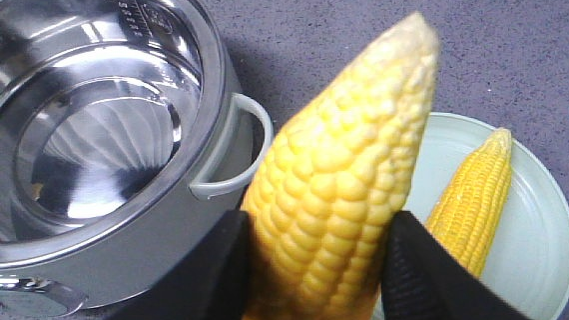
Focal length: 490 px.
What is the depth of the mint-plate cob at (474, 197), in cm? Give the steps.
Physical size ≈ 4.4 cm
Opposite edges: (446, 188), (503, 207)
Size in pixels = √((503 - 446)² + (207 - 188)²) = 60 px
Depth = focal length · physical size / size in pixels = 490 · 4.4 / 60 = 35.9 cm
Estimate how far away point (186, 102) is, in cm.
41.8
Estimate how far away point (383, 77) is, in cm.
10.4
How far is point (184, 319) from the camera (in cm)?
7.2
